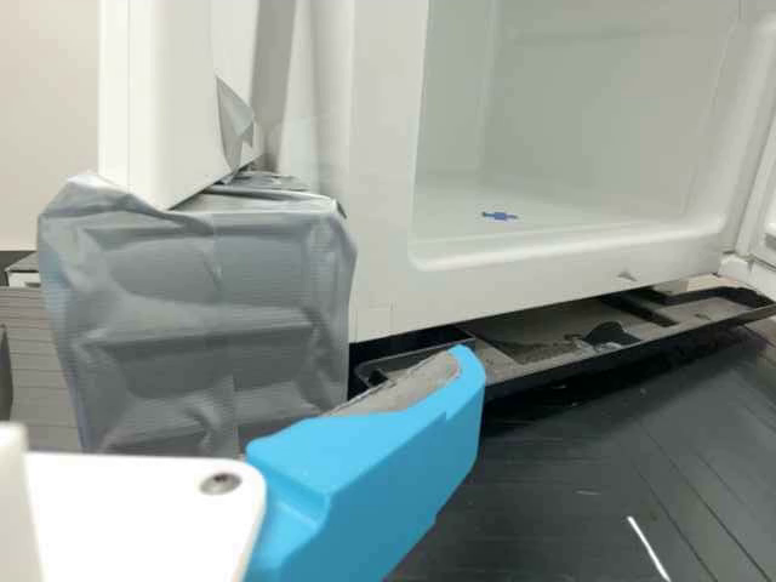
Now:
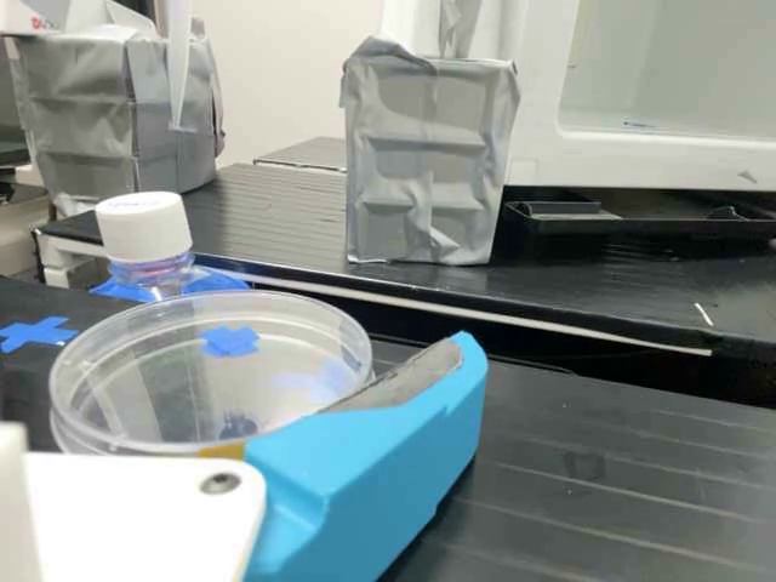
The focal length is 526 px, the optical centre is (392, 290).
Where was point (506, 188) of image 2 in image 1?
[354, 348]
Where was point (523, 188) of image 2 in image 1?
[375, 342]
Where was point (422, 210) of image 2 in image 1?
[222, 434]
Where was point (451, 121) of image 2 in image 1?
[251, 300]
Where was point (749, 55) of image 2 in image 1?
[592, 122]
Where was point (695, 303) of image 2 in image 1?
[630, 521]
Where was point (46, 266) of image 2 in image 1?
out of view
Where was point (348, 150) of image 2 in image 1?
[65, 369]
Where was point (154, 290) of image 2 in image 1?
out of view
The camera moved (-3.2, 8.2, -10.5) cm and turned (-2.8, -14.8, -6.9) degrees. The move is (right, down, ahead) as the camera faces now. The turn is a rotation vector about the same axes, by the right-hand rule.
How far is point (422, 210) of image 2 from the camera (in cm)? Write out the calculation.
Same point in image 1: (222, 434)
Lens distortion: small
With the camera's turn undone = (222, 434) rotated by (2.8, 14.8, 6.9) degrees = (351, 388)
Shift in y = 388 − 210 = 178 px
Pixels from centre = 388 − 290 = 98 px
Depth = (focal length × move down − pixels from centre × move ahead) / shift = (526 × 8.2 − 98 × (-10.5)) / 178 = (4313.2 − (-1029)) / 178 = 5342.2 / 178 = 30.0 cm
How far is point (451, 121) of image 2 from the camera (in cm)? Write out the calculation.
Same point in image 1: (251, 300)
Lens distortion: small
With the camera's turn undone = (251, 300) rotated by (2.8, 14.8, 6.9) degrees = (391, 266)
Shift in y = 266 − 121 = 145 px
Pixels from centre = 266 − 290 = -24 px
Depth = (focal length × move down − pixels from centre × move ahead) / shift = (526 × 8.2 − (-24) × (-10.5)) / 145 = (4313.2 − 252) / 145 = 4061.2 / 145 = 28.0 cm
